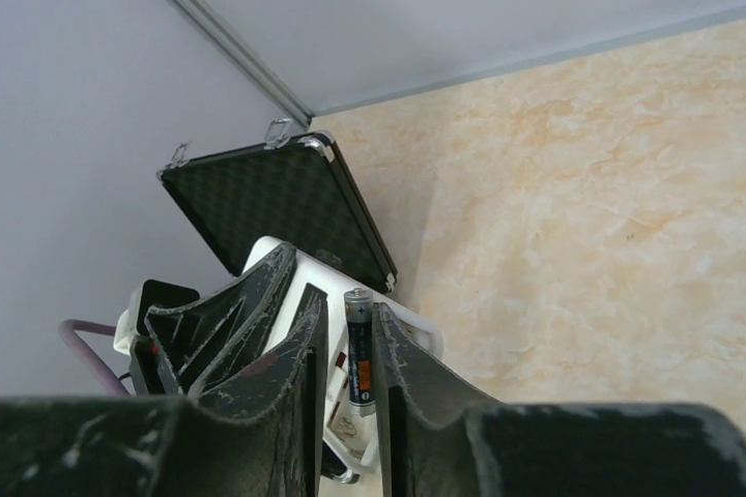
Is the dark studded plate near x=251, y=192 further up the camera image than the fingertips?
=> Yes.
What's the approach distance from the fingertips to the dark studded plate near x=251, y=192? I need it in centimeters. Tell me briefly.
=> Looks like 33 centimetres.
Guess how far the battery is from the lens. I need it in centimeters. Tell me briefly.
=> Close to 15 centimetres.
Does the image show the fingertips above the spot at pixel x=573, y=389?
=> Yes.
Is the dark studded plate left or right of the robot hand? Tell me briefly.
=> Should be left.
